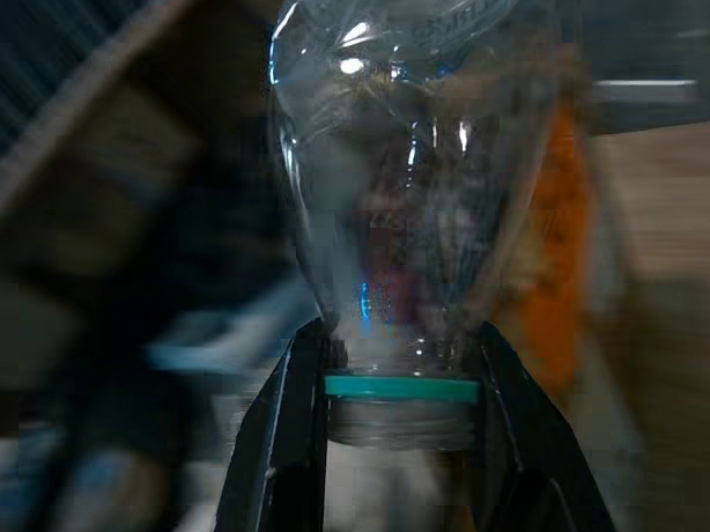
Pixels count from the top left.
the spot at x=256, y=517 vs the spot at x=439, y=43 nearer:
the spot at x=256, y=517
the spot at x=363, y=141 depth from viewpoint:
3 inches
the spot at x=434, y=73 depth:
3 inches
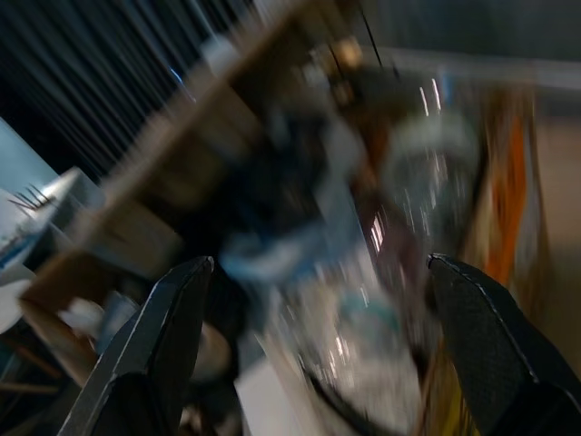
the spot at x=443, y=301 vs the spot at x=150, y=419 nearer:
the spot at x=150, y=419
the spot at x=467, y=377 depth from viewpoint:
3 inches
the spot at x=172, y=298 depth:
3 inches
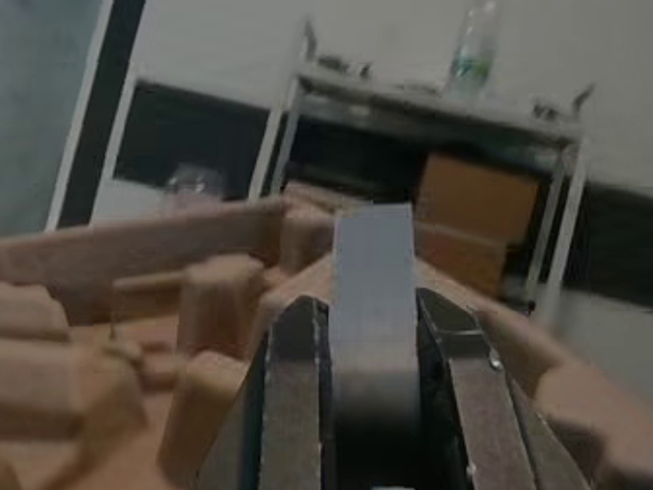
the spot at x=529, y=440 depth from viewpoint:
3 inches
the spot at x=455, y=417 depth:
3 inches
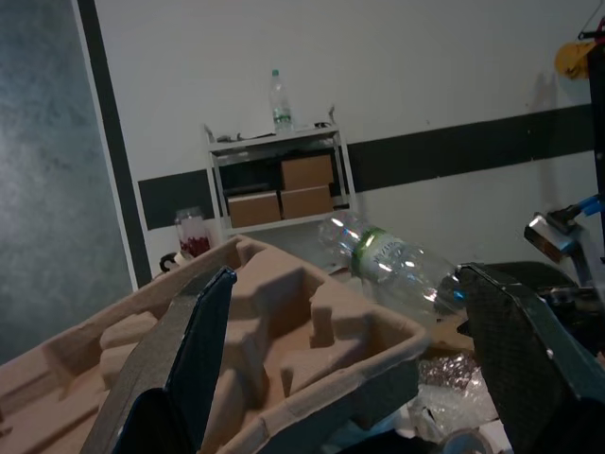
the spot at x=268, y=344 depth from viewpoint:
12 inches
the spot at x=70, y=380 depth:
14 inches
